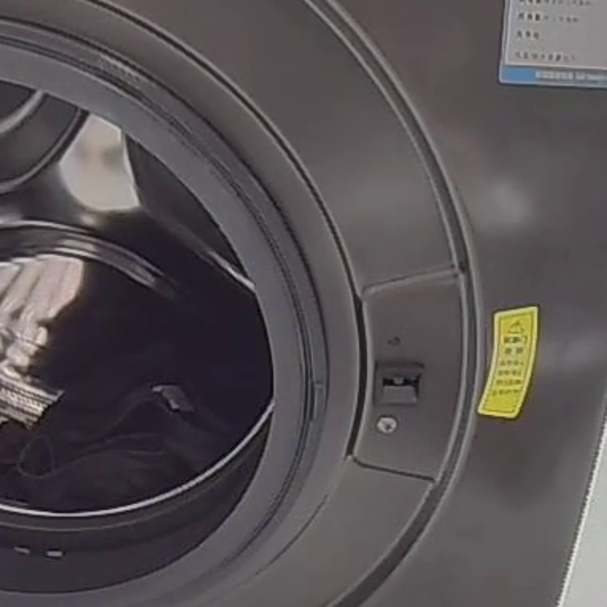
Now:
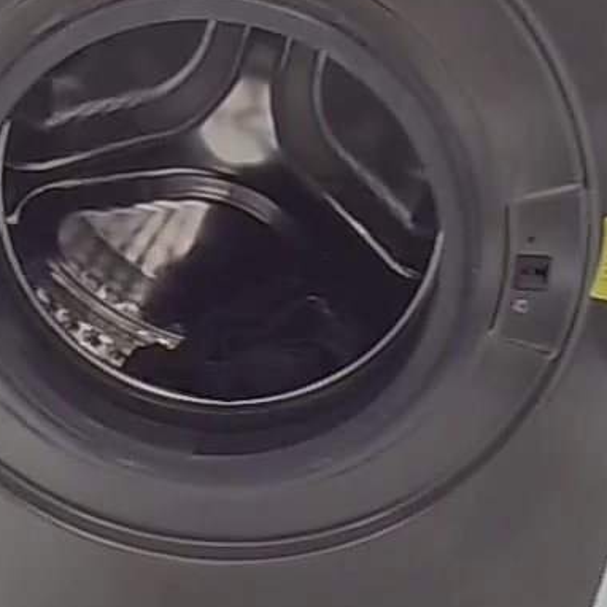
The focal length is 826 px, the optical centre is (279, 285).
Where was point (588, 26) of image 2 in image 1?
[459, 57]
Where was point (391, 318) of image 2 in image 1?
[245, 422]
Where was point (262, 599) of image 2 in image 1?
out of view
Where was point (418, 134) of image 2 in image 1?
[226, 210]
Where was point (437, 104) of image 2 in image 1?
[252, 167]
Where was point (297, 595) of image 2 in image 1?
out of view
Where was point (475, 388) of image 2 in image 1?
[339, 520]
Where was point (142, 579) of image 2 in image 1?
out of view
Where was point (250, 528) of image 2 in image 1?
out of view
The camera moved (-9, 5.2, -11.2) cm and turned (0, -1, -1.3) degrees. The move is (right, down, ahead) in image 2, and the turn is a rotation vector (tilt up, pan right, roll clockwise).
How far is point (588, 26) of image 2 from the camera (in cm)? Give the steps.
Same point in image 1: (459, 57)
Lens distortion: too large to triangulate
Depth by eye: about 40.5 cm
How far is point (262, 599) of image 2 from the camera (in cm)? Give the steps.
Same point in image 1: out of view, so can't triangulate
Depth by eye: about 58.6 cm
